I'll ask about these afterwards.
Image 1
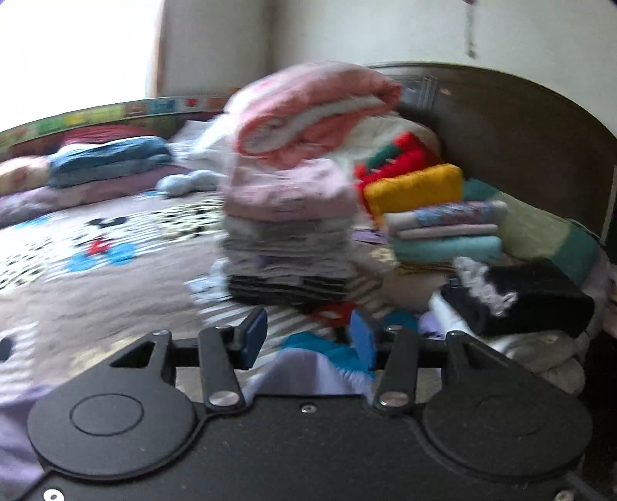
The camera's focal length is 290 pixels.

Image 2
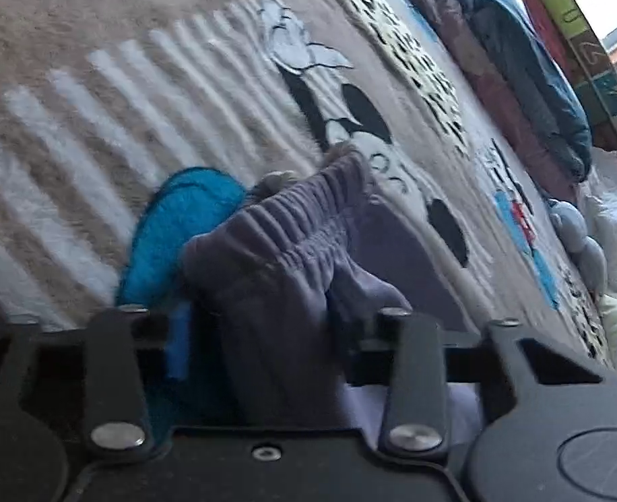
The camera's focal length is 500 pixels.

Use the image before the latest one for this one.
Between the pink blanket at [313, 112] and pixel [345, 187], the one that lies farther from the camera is the pink blanket at [313, 112].
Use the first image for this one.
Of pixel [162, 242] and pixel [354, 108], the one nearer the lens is pixel [162, 242].
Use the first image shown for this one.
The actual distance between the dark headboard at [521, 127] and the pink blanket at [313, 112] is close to 66 cm.
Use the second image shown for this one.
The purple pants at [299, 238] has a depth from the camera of 14 cm.
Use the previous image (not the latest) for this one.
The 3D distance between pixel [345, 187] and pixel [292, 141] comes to 49 cm.
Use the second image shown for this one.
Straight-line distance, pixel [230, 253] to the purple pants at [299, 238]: 2 cm.
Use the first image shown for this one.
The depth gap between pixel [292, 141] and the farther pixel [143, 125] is 43 cm.
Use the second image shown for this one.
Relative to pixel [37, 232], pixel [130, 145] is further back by 4 cm.
